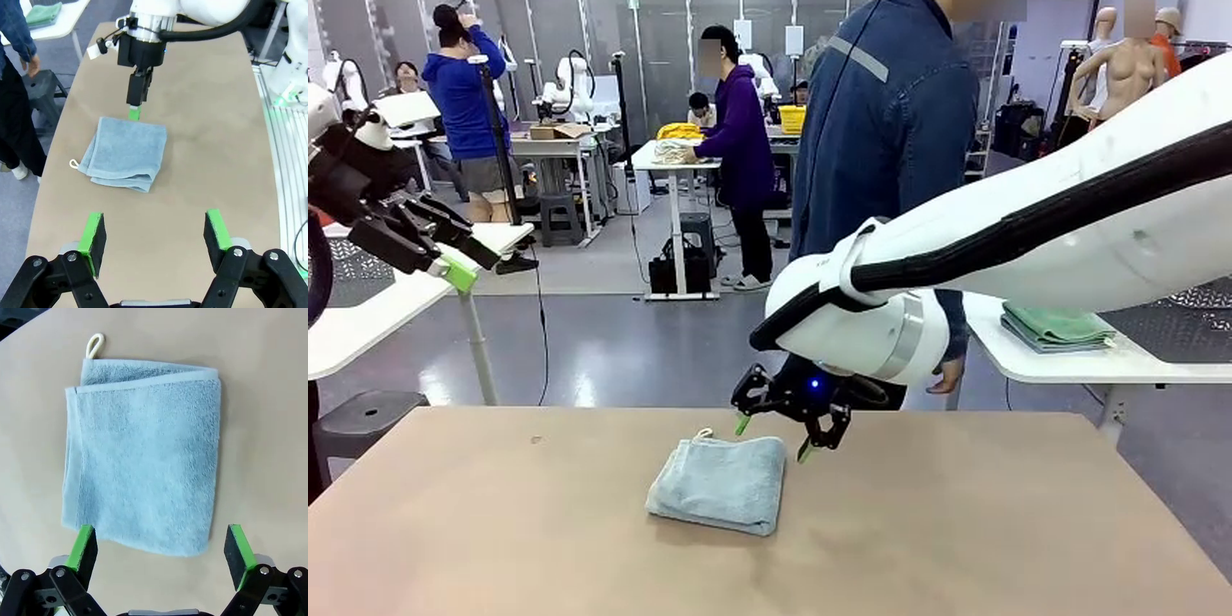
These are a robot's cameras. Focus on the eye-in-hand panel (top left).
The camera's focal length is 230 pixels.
In terms of distance from the camera, by what margin does the stool at pixel (46, 87) exceed the towel at pixel (124, 154), in inches?
=> about 29.6 inches
In terms of distance from the camera, by what margin does the spot at pixel (69, 37) exceed the spot at pixel (77, 152), in inches?
=> about 64.7 inches
In terms of distance from the camera, by what margin does the spot at pixel (193, 87) exceed the spot at pixel (131, 152), in inches?
=> about 4.3 inches
